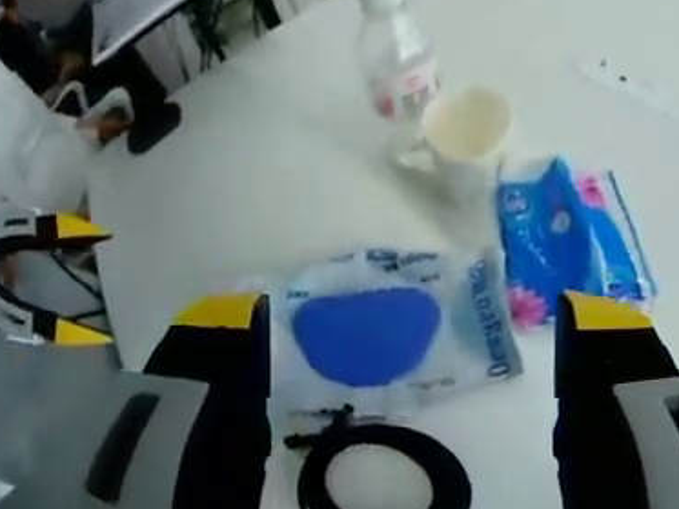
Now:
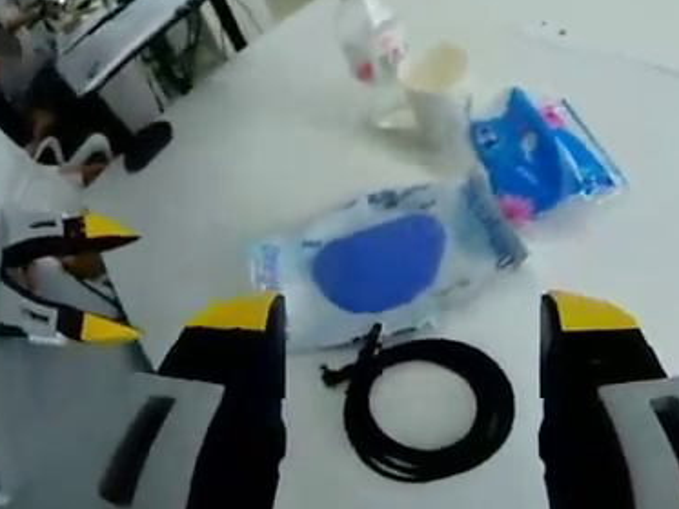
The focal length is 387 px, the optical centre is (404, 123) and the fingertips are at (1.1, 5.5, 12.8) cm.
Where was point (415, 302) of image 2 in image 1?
[393, 387]
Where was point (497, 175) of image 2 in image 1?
[515, 259]
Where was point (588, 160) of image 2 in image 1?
[620, 258]
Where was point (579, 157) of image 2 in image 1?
[611, 253]
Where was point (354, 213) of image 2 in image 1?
[349, 268]
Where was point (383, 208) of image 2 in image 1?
[381, 269]
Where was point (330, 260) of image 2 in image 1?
[314, 318]
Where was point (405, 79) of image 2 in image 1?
[429, 129]
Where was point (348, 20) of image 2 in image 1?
[374, 42]
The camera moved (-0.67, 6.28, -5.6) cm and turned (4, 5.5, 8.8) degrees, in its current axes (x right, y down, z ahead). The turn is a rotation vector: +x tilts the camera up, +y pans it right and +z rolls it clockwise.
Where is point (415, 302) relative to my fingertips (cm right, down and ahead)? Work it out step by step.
Match in image 1: (393, 387)
Lens distortion: too large to triangulate
Depth ≈ 25.7 cm
Right of the camera ≈ 0.8 cm
Down from the camera ≈ 13.0 cm
Offset = (right, down, depth) − fingertips = (0.8, 13.0, 25.7) − (1.1, 5.5, 12.8) = (-0.3, 7.5, 12.9) cm
Between the fingers? no
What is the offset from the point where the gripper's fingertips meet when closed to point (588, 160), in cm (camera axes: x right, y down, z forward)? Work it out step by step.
Match in image 1: (620, 258)
Lens distortion: too large to triangulate
Depth ≈ 31.2 cm
Right of the camera ≈ 16.2 cm
Down from the camera ≈ 3.3 cm
Offset = (right, down, depth) − fingertips = (16.2, 3.3, 31.2) − (1.1, 5.5, 12.8) = (15.1, -2.2, 18.4) cm
Between the fingers? no
